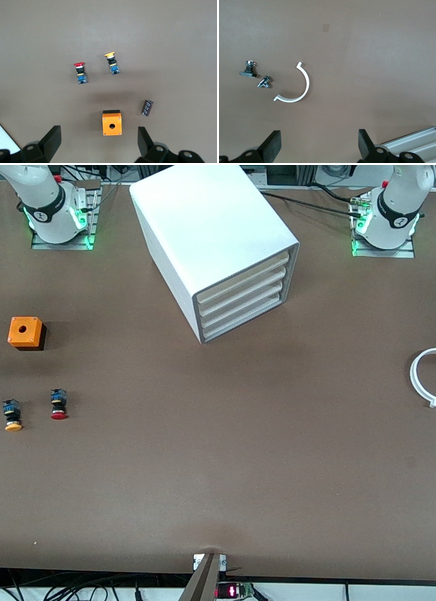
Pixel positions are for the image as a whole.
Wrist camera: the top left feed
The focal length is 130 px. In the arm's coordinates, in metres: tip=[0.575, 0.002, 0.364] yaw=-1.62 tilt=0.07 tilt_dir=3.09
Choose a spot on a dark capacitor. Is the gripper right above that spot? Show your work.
Dark capacitor: pixel (147, 107)
Spot straight below the gripper: (105, 80)
Offset right in the picture ≈ 0.168 m
Offset up in the picture ≈ -0.110 m
Picture right, in the arm's axes = (cos(yaw), sin(yaw)) = (cos(-1.62), sin(-1.62)) = (-0.049, -0.999)
Picture up, in the arm's axes = (-sin(yaw), cos(yaw)) = (0.999, -0.049)
Move = offset right · picture right + offset up · picture up = 0.168 · (-0.049, -0.999) + (-0.110) · (0.999, -0.049) = (-0.118, -0.162) m
Target = tip + move = (0.575, 0.002) + (-0.118, -0.162) = (0.457, -0.160) m
Distance to move = √((-0.118)² + (-0.162)²) = 0.200 m
Lined up (within 0.02 m)? 0.200 ≥ 0.02, so no
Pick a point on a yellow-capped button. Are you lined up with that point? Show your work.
Yellow-capped button: pixel (112, 63)
Spot straight below the gripper: (105, 80)
Offset right in the picture ≈ 0.028 m
Offset up in the picture ≈ 0.067 m
Picture right, in the arm's axes = (cos(yaw), sin(yaw)) = (cos(-1.62), sin(-1.62)) = (-0.049, -0.999)
Picture up, in the arm's axes = (-sin(yaw), cos(yaw)) = (0.999, -0.049)
Move = offset right · picture right + offset up · picture up = 0.028 · (-0.049, -0.999) + 0.067 · (0.999, -0.049) = (0.066, -0.031) m
Target = tip + move = (0.575, 0.002) + (0.066, -0.031) = (0.641, -0.029) m
Distance to move = √(0.066² + (-0.031)²) = 0.073 m
Lined up (within 0.02 m)? 0.073 ≥ 0.02, so no
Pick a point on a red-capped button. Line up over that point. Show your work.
Red-capped button: pixel (80, 73)
Spot straight below the gripper: (105, 80)
Offset right in the picture ≈ -0.093 m
Offset up in the picture ≈ 0.033 m
Picture right, in the arm's axes = (cos(yaw), sin(yaw)) = (cos(-1.62), sin(-1.62)) = (-0.049, -0.999)
Picture up, in the arm's axes = (-sin(yaw), cos(yaw)) = (0.999, -0.049)
Move = offset right · picture right + offset up · picture up = -0.093 · (-0.049, -0.999) + 0.033 · (0.999, -0.049) = (0.038, 0.091) m
Target = tip + move = (0.575, 0.002) + (0.038, 0.091) = (0.613, 0.093) m
Distance to move = √(0.038² + 0.091²) = 0.099 m
Lined up to begin with (within 0.02 m)? 0.099 ≥ 0.02, so no
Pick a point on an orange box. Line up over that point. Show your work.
Orange box: pixel (111, 124)
Spot straight below the gripper: (105, 80)
Offset right in the picture ≈ 0.021 m
Offset up in the picture ≈ -0.170 m
Picture right, in the arm's axes = (cos(yaw), sin(yaw)) = (cos(-1.62), sin(-1.62)) = (-0.049, -0.999)
Picture up, in the arm's axes = (-sin(yaw), cos(yaw)) = (0.999, -0.049)
Move = offset right · picture right + offset up · picture up = 0.021 · (-0.049, -0.999) + (-0.170) · (0.999, -0.049) = (-0.171, -0.013) m
Target = tip + move = (0.575, 0.002) + (-0.171, -0.013) = (0.404, -0.011) m
Distance to move = √((-0.171)² + (-0.013)²) = 0.171 m
Lined up to begin with (within 0.02 m)? 0.171 ≥ 0.02, so no
